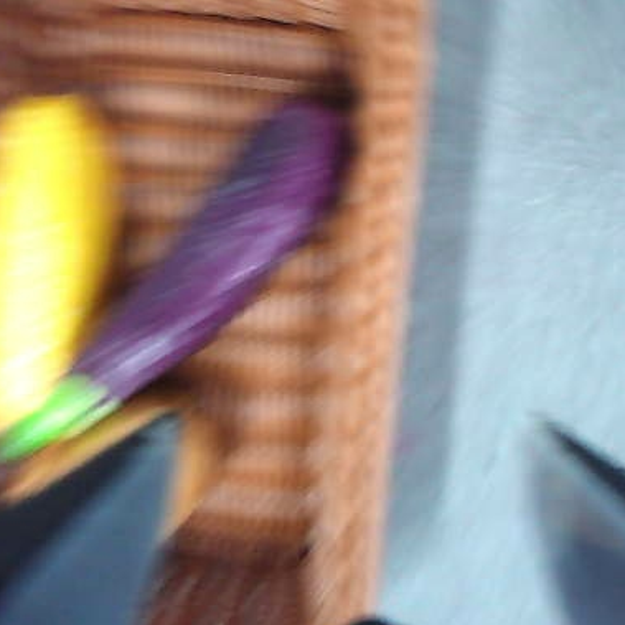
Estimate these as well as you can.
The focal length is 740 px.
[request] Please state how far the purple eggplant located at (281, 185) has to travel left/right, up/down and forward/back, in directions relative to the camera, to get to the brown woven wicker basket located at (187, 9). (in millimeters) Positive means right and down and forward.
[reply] (-40, -73, +34)
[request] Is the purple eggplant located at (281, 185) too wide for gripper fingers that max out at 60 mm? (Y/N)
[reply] N.
